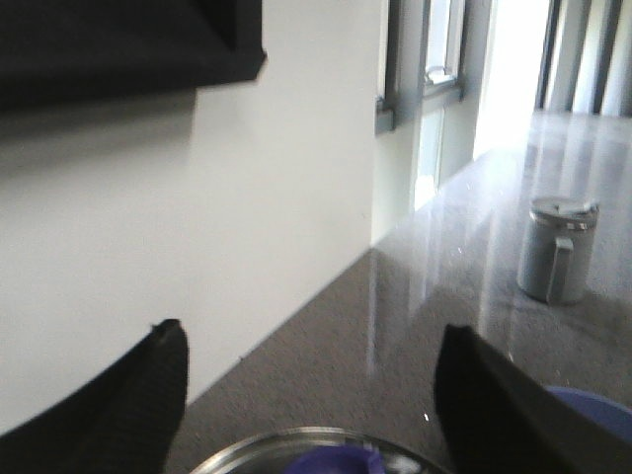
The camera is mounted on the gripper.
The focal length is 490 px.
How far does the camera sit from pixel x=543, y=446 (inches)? about 2.6 inches
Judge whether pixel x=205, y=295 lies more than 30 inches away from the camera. nope
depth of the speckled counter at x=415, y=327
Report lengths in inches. about 23.9 inches
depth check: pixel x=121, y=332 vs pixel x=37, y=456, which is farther pixel x=121, y=332
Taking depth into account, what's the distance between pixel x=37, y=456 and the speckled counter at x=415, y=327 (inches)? about 22.8 inches
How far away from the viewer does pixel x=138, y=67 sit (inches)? about 11.4 inches
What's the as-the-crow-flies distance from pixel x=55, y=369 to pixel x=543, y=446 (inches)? about 14.3 inches
